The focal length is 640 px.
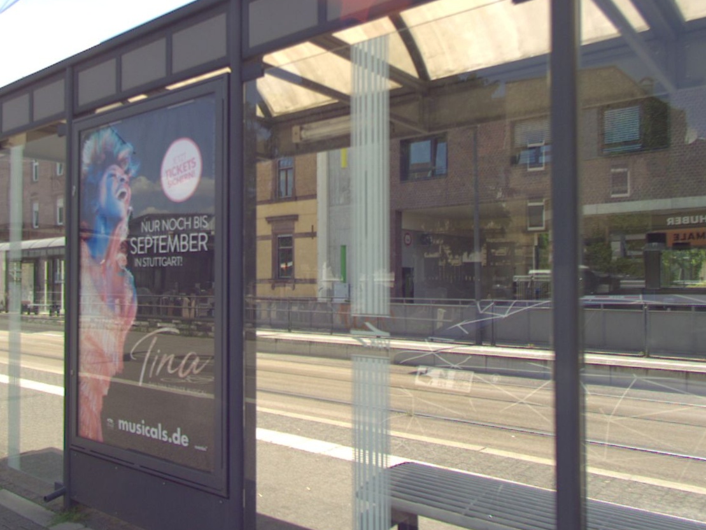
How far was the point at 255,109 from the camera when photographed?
2787 mm

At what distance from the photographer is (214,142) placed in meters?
2.80

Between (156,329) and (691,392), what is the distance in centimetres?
1364

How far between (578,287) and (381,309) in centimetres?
70

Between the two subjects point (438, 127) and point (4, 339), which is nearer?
point (438, 127)

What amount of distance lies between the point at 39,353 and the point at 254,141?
13.8m

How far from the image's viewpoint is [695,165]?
67.9ft

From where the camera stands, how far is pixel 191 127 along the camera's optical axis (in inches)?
116

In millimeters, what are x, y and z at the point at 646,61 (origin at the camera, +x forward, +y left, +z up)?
(3588, -1518, 1041)

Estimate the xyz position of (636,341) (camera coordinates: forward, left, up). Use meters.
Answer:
(12.41, -5.09, -1.35)

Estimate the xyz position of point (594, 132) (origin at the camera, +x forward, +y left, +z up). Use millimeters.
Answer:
(1963, -691, 376)

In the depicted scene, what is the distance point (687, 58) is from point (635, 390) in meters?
7.56

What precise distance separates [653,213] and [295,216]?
21.6 meters

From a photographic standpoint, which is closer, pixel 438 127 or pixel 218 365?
pixel 438 127

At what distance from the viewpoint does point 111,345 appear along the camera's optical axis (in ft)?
54.6

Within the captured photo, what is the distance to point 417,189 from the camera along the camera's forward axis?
2.27m

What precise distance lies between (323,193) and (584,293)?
1.03 m

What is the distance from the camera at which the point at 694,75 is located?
344 centimetres

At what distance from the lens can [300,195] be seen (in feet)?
8.07

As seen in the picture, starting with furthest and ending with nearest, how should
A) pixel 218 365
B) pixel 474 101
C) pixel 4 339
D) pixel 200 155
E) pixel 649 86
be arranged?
pixel 4 339, pixel 218 365, pixel 474 101, pixel 649 86, pixel 200 155

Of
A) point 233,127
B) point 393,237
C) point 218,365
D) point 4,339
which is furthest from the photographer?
point 4,339

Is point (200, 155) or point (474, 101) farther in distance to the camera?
point (474, 101)

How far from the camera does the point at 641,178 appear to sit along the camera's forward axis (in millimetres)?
21513
